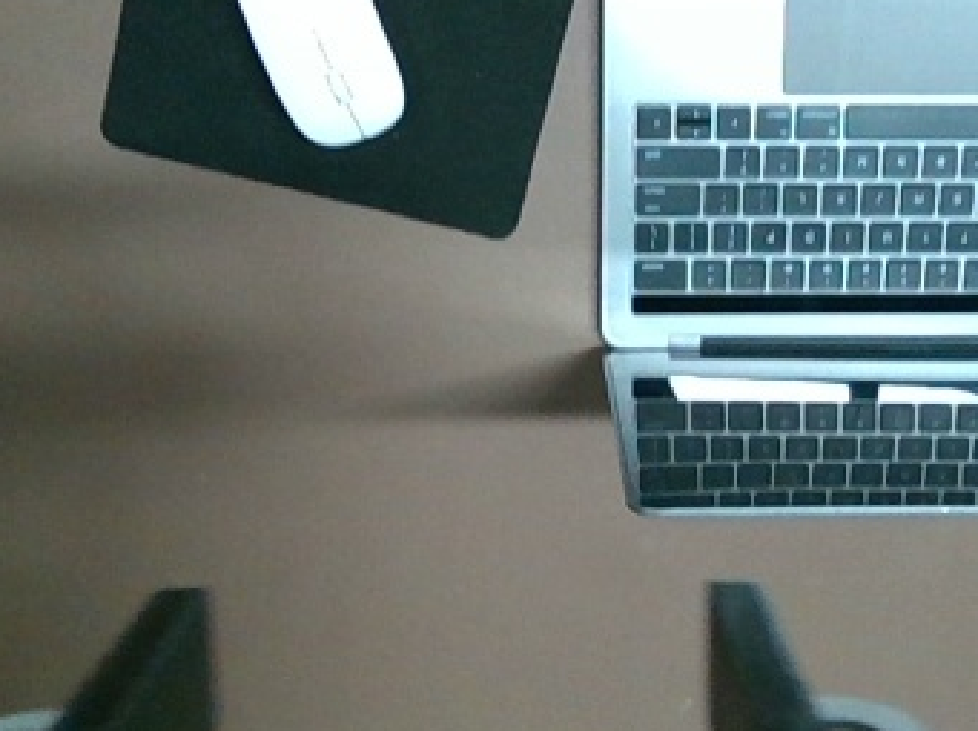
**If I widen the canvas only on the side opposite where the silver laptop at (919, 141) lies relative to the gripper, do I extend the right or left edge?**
left

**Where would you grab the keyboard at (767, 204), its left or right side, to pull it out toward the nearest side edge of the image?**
right

